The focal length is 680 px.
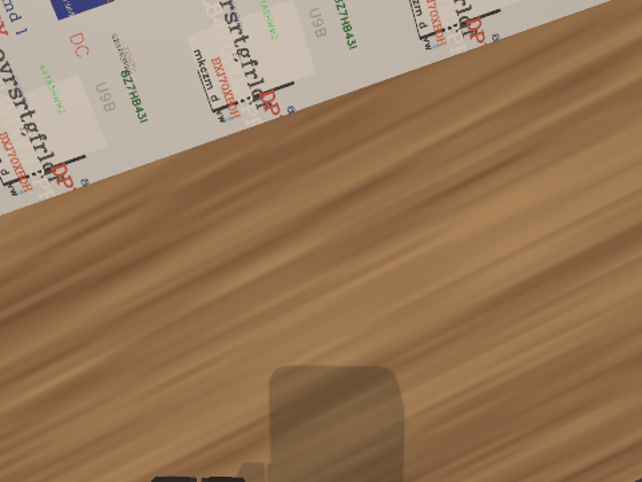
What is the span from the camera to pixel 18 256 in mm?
157

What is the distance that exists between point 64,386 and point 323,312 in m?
0.067

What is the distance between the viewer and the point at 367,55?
157 mm

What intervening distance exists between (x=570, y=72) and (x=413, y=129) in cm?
4.0

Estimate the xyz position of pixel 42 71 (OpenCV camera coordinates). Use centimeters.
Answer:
(-6.1, -3.7, 14.7)

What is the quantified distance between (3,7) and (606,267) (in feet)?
0.515

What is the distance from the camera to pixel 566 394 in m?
0.190

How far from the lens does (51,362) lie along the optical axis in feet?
0.542

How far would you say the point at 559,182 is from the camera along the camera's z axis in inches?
6.81

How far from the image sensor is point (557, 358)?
0.611 ft

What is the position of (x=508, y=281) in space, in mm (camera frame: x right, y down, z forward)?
(48, 10, 178)

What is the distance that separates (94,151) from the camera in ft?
0.503

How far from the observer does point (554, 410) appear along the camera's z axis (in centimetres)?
19.0

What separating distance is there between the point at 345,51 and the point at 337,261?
50mm

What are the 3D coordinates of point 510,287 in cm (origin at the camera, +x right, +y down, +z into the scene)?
(4.9, 1.2, 17.8)

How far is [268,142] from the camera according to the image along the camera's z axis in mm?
159
